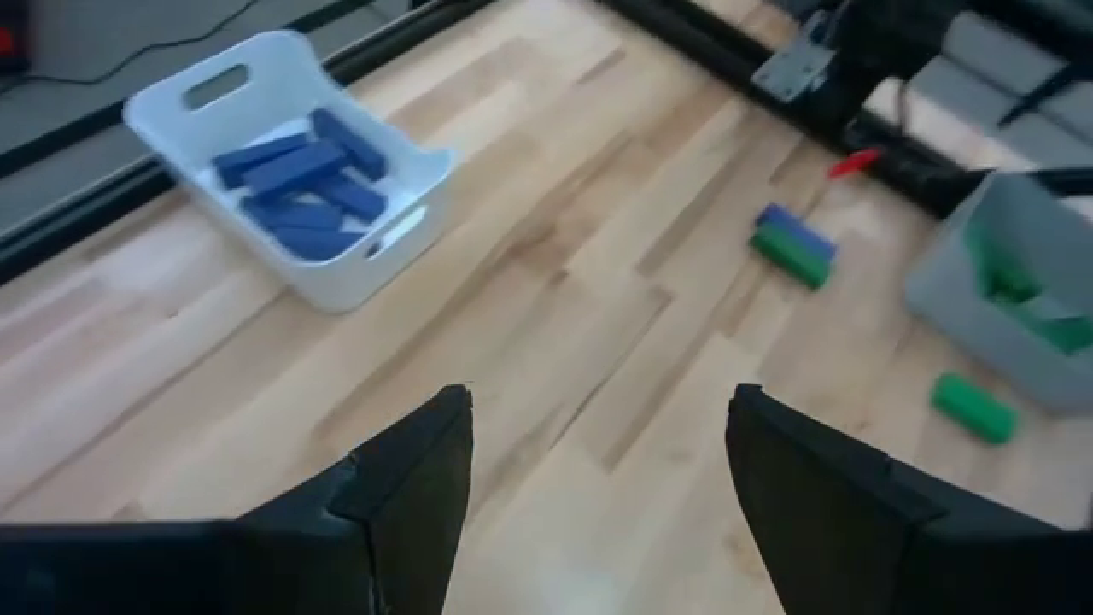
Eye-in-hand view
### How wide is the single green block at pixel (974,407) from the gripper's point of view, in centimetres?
~3.7cm

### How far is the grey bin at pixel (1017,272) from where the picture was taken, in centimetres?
~51.2cm

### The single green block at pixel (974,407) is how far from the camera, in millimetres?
~447mm

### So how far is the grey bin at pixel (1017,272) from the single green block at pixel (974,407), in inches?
~6.3in

